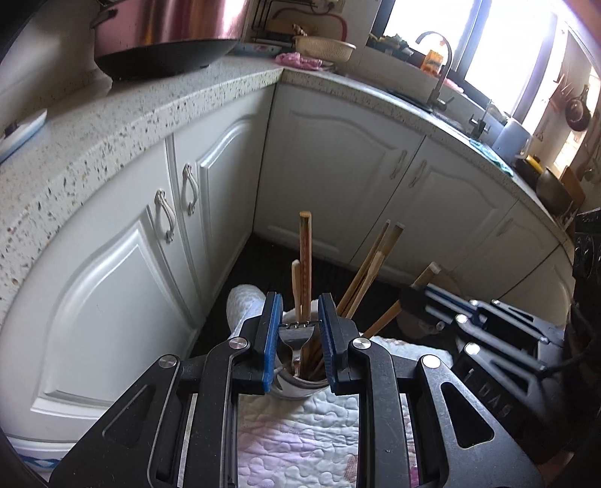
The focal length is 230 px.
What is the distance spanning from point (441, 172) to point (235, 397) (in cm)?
76.7

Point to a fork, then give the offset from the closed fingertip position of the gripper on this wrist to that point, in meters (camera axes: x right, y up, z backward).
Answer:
(299, 332), offset (0.001, -0.009, 0.020)

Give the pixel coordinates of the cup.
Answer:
[297,389]

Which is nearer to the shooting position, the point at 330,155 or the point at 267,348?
the point at 267,348

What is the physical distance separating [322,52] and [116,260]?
890mm

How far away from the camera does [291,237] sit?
0.998m

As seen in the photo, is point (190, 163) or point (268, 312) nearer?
point (268, 312)

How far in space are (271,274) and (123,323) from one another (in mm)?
717

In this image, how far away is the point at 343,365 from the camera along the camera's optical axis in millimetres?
72

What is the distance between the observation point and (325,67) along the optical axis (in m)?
0.683

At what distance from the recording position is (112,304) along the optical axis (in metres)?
0.233

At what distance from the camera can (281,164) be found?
0.747 m

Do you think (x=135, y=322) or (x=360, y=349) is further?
(x=135, y=322)

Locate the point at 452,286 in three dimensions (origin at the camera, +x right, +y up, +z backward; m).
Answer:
(0.703, -0.185, -0.866)

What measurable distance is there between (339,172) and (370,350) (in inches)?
27.77

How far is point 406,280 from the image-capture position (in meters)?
0.986

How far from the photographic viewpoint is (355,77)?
825mm

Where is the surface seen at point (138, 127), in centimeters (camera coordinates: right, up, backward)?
(-15.8, 11.8, -16.8)

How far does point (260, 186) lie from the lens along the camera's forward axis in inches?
33.18
